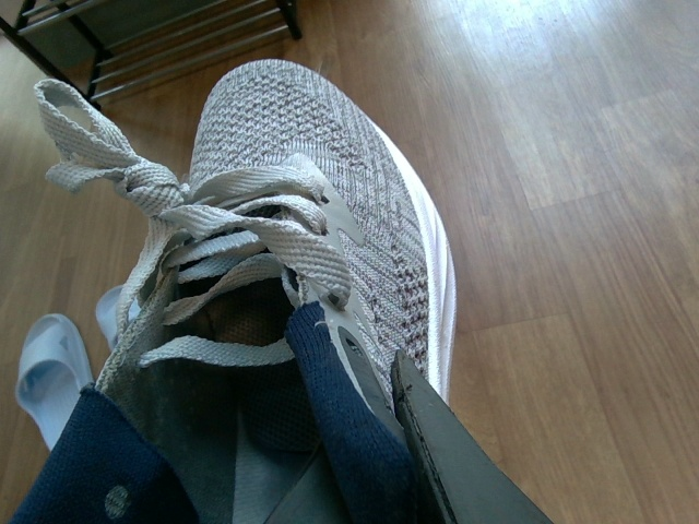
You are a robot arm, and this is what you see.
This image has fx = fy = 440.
- Distance of the point at 49,257 from the lens (millimetres)?
- 817 mm.
- Locate a wooden floor with one point. Write 'skip' for anything that's not in the picture.
- 568,218
- So is the grey knit sneaker at 318,143 further from the camera than 100 mm, would you say? Reply YES or NO. Write 'skip' for anything that's not in the picture.
- YES.
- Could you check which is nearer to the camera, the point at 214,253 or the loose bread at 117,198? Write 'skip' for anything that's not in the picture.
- skip
- Find the distance between the point at 388,413 and the camera. [millimetres]
- 74 mm.
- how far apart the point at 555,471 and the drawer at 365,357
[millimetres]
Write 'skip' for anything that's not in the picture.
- skip
